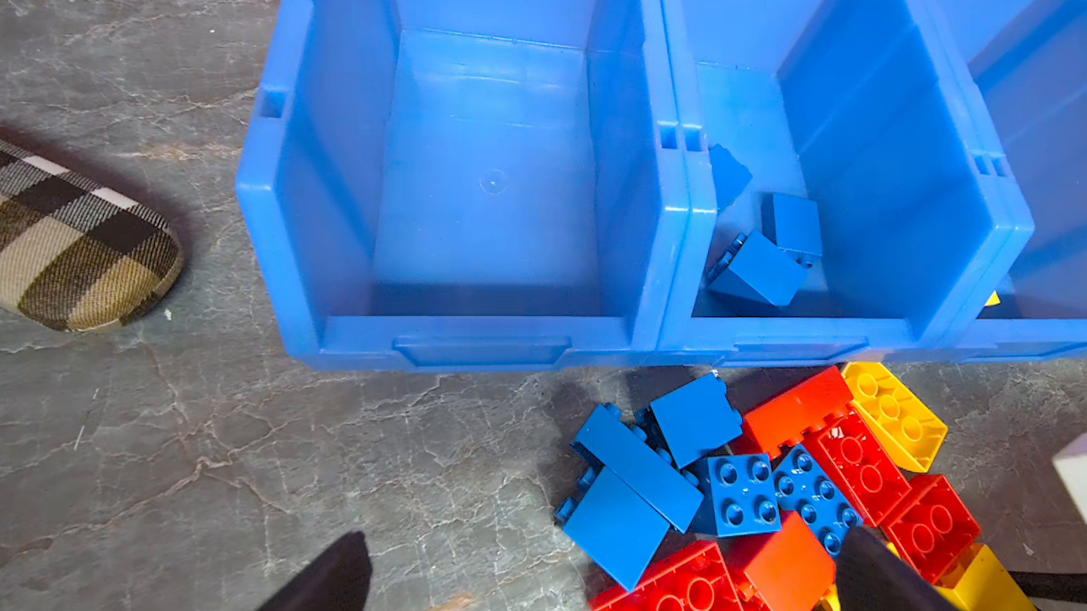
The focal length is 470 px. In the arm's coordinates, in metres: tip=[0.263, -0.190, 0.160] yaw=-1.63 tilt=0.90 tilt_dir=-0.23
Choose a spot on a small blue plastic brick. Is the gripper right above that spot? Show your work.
Small blue plastic brick: pixel (736, 510)
Spot straight below the gripper: (539, 526)
Gap right in the image ~ 0.086 m
Gap up in the image ~ 0.007 m
Image right, in the arm's axes = (cos(yaw), sin(yaw)) = (cos(-1.63), sin(-1.63)) = (-0.059, -0.998)
Image up, in the arm's axes = (-sin(yaw), cos(yaw)) = (0.998, -0.059)
Move = gap right * image right + gap up * image up = 0.086 * (-0.059, -0.998) + 0.007 * (0.998, -0.059) = (0.002, -0.086) m
Target = tip + move = (0.263, -0.190) + (0.002, -0.086) = (0.265, -0.276) m
Length of the move = sqrt(0.002**2 + (-0.086)**2) = 0.086 m
Lined up (within 0.02 m)? 0.086 >= 0.02, so no
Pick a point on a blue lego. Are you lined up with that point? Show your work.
Blue lego: pixel (610, 443)
Spot straight below the gripper: (539, 526)
Gap right in the image ~ 0.029 m
Gap up in the image ~ 0.034 m
Image right, in the arm's axes = (cos(yaw), sin(yaw)) = (cos(-1.63), sin(-1.63)) = (-0.059, -0.998)
Image up, in the arm's axes = (-sin(yaw), cos(yaw)) = (0.998, -0.059)
Move = gap right * image right + gap up * image up = 0.029 * (-0.059, -0.998) + 0.034 * (0.998, -0.059) = (0.032, -0.031) m
Target = tip + move = (0.263, -0.190) + (0.032, -0.031) = (0.295, -0.221) m
Length of the move = sqrt(0.032**2 + (-0.031)**2) = 0.045 m
Lined up (within 0.02 m)? 0.045 >= 0.02, so no
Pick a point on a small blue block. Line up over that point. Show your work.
Small blue block: pixel (788, 211)
Spot straight below the gripper: (539, 526)
Gap right in the image ~ 0.150 m
Gap up in the image ~ 0.172 m
Image right, in the arm's axes = (cos(yaw), sin(yaw)) = (cos(-1.63), sin(-1.63)) = (-0.059, -0.998)
Image up, in the arm's axes = (-sin(yaw), cos(yaw)) = (0.998, -0.059)
Move = gap right * image right + gap up * image up = 0.150 * (-0.059, -0.998) + 0.172 * (0.998, -0.059) = (0.163, -0.160) m
Target = tip + move = (0.263, -0.190) + (0.163, -0.160) = (0.426, -0.350) m
Length of the move = sqrt(0.163**2 + (-0.160)**2) = 0.228 m
Already lined up (within 0.02 m)? 0.228 >= 0.02, so no
